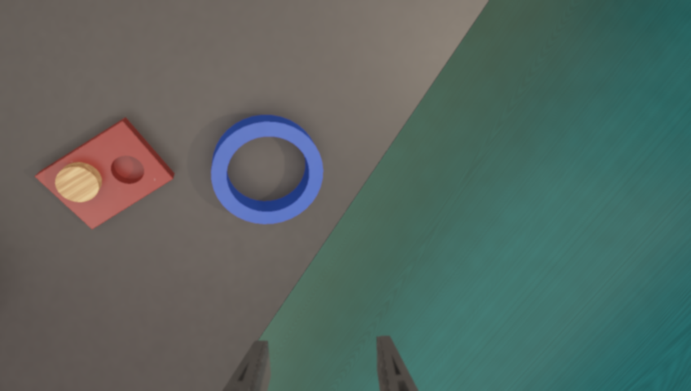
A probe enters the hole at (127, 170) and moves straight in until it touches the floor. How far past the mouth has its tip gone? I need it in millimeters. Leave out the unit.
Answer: 11
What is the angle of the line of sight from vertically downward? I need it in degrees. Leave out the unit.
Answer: 29
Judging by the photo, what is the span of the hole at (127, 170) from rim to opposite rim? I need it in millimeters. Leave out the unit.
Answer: 27
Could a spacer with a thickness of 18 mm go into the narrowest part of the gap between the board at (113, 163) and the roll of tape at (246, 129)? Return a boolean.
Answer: true
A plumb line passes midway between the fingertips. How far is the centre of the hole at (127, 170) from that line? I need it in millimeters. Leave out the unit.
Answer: 123
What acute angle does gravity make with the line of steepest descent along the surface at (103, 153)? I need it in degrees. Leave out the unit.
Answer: 90
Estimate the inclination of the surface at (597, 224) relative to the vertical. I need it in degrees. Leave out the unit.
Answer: 0
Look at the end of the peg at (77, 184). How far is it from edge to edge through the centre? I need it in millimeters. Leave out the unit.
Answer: 32
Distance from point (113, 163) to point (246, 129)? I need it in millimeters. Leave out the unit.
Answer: 123
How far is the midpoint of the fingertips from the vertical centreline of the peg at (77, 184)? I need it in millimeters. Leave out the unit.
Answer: 161
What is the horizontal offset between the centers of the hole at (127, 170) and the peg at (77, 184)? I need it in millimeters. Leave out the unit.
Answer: 38
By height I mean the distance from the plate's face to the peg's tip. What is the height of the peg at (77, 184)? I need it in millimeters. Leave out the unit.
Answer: 11
